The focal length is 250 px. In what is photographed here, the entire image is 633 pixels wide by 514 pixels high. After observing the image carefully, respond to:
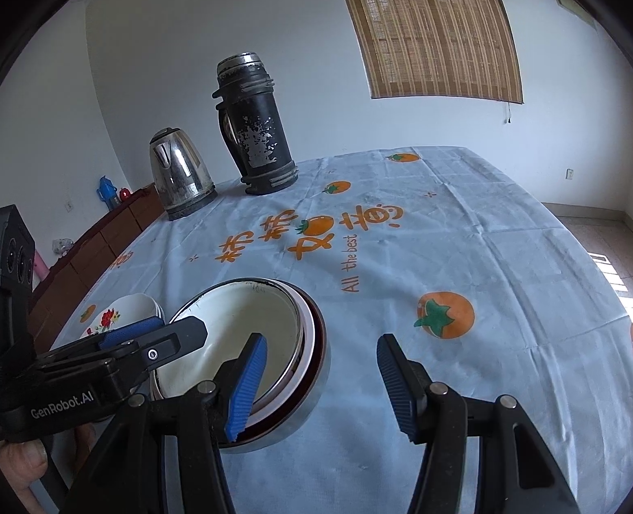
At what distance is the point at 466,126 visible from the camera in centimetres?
134.5

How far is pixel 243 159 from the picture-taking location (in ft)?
1.68

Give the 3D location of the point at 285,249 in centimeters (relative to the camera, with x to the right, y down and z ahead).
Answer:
(-4.0, -1.0, 32.8)

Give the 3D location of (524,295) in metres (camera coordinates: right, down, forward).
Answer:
(0.200, 0.033, 0.177)

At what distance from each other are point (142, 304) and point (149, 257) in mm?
265

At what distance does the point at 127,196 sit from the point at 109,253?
0.67 meters

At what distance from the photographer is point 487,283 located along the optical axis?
7.97 inches

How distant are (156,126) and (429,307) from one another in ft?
8.15

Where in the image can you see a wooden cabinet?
(102,242)

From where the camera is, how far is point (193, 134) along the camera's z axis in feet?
5.70

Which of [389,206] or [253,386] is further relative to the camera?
[389,206]

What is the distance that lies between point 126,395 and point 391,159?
2.062 ft

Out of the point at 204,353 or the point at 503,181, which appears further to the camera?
the point at 503,181

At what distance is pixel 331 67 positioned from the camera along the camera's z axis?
130.9 cm

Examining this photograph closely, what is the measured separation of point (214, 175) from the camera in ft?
6.41

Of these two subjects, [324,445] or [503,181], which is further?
[503,181]

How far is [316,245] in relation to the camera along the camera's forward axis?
1.040 feet

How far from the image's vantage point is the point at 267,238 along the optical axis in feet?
1.20
